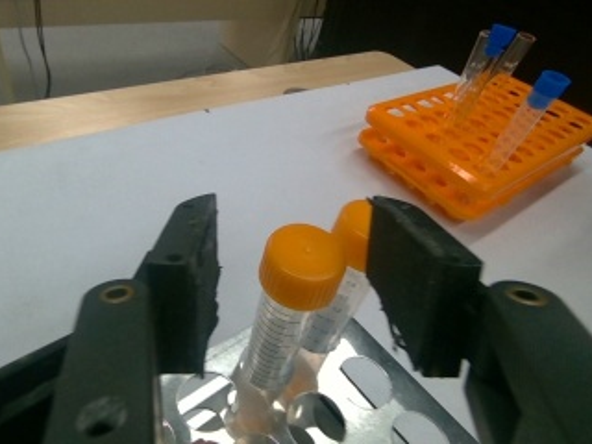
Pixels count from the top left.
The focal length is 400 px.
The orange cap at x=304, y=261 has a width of 0.7 inches.
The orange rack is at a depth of 12.3 inches.
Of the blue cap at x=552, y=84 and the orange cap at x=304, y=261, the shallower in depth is the orange cap.
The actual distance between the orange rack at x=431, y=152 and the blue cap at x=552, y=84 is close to 3.5 inches.
